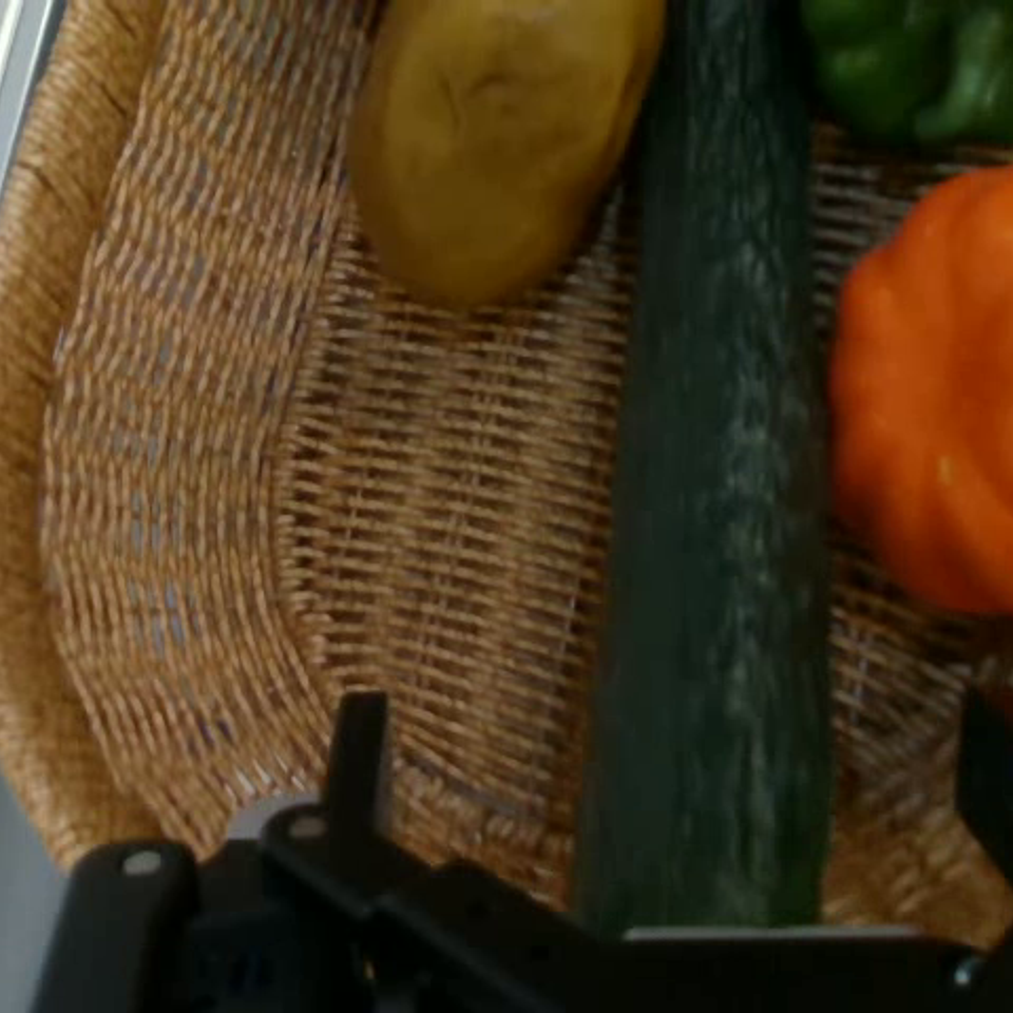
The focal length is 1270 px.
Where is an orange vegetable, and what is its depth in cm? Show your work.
Pixel: (969, 410)
Endpoints: (967, 174), (967, 610)
Size in pixels = 610 - 174 = 436 px
Physical size ≈ 7.9 cm
Distance from the camera = focal length · physical size / size in pixels = 1270 · 7.9 / 436 = 23.0 cm
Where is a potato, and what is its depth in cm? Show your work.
Pixel: (494, 136)
Endpoints: (349, 155), (621, 155)
Size in pixels = 621 - 349 = 272 px
Physical size ≈ 5.9 cm
Distance from the camera = focal length · physical size / size in pixels = 1270 · 5.9 / 272 = 27.5 cm
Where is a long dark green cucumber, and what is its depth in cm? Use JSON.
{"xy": [716, 528], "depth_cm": 22.2}
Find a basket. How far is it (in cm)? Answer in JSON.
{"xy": [178, 549], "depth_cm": 30.9}
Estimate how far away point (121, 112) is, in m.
0.295
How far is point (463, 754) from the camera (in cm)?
29.0
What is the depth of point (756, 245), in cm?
25.1
